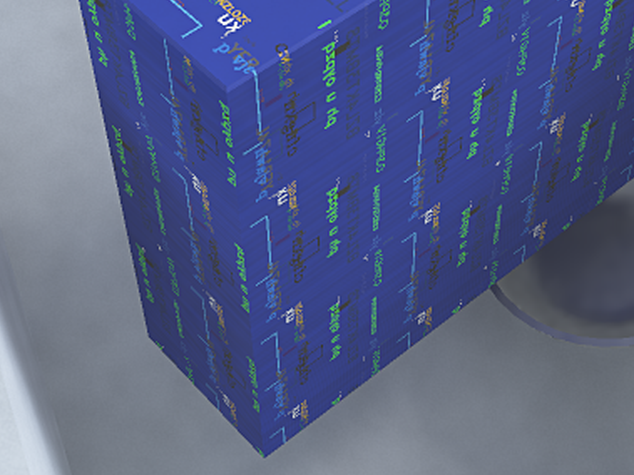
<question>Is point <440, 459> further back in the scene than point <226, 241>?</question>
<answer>yes</answer>
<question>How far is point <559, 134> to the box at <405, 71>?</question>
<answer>10.1 centimetres</answer>
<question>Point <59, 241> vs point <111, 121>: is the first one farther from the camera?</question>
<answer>yes</answer>
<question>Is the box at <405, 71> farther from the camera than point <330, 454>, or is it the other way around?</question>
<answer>point <330, 454></answer>
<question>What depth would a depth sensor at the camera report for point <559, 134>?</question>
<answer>44.3 centimetres</answer>
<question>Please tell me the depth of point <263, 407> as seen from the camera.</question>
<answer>42.1 centimetres</answer>
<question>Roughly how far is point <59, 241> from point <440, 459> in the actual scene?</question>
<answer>16.5 centimetres</answer>
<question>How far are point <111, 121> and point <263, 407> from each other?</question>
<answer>9.7 centimetres</answer>
